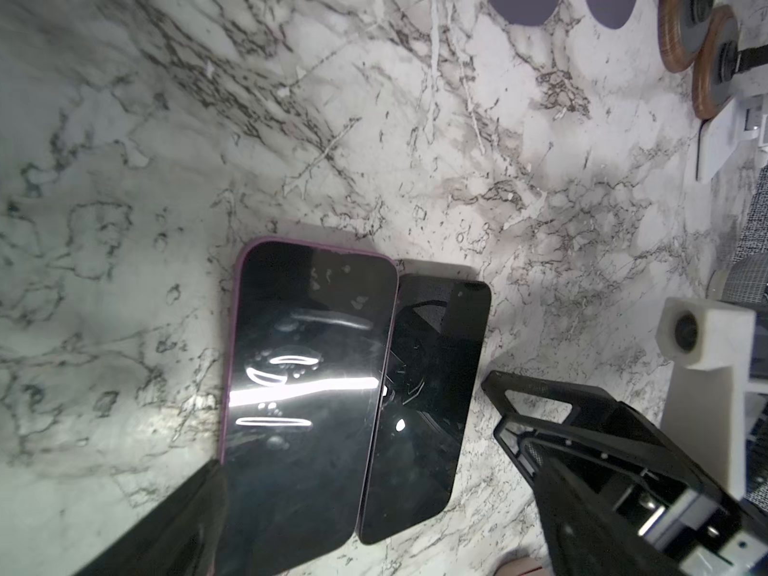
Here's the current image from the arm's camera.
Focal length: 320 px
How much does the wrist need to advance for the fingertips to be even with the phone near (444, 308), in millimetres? Approx. 91 millimetres.
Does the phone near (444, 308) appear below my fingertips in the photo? No.
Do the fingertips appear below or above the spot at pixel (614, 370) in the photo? Below.
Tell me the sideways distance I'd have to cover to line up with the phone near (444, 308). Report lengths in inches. Right: 1.5 inches.
